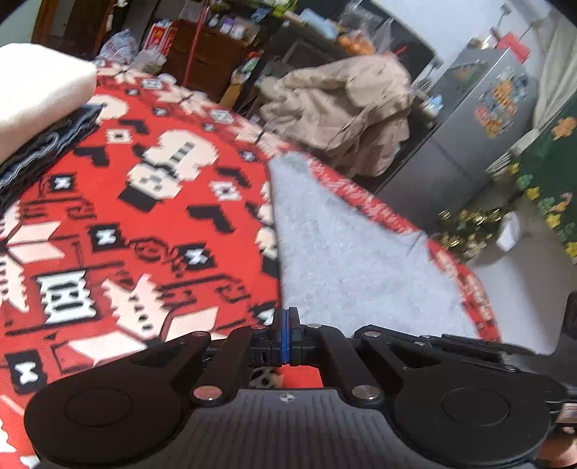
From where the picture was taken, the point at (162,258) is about 172 mm away.
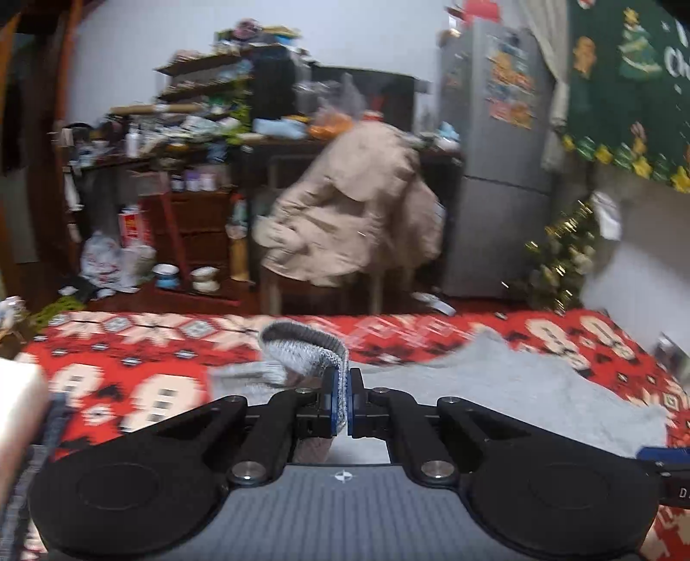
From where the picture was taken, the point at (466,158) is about 1252 mm away.
